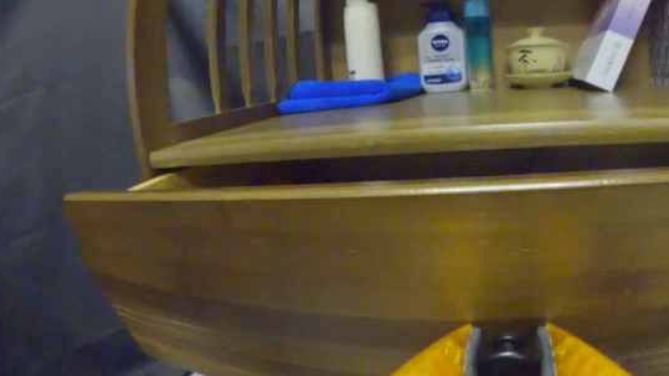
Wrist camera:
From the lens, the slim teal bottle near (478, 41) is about 44.9 cm away.
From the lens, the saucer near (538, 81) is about 39.5 cm away.
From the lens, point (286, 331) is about 18.4 cm away.
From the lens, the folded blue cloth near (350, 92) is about 42.8 cm away.
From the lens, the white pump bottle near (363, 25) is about 46.5 cm away.
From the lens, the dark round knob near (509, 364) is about 10.9 cm away.
